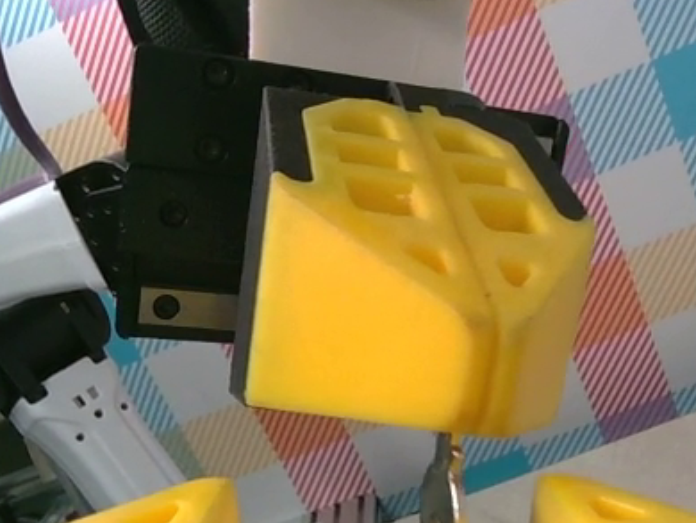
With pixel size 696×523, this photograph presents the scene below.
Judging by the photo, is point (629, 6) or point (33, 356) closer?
point (33, 356)

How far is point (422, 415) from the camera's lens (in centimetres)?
8.5

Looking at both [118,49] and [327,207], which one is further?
[118,49]

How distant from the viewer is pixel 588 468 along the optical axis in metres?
0.69

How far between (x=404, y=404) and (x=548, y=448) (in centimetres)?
75.4

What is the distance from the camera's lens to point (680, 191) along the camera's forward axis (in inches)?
27.71

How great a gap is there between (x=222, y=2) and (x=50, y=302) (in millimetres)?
317

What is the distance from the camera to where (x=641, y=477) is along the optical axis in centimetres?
63.9

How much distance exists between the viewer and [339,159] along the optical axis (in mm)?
107

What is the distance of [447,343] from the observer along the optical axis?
3.24 inches

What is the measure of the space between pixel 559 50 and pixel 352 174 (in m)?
0.64

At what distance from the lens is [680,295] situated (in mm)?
732

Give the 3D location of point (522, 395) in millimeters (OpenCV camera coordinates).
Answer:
(22, 17, 87)

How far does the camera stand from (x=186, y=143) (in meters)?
0.14

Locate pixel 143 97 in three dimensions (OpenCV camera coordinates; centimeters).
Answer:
(-4.1, -3.3, 14.0)

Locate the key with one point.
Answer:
[438, 491]

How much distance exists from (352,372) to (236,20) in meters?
0.15

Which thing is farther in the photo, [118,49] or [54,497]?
[54,497]
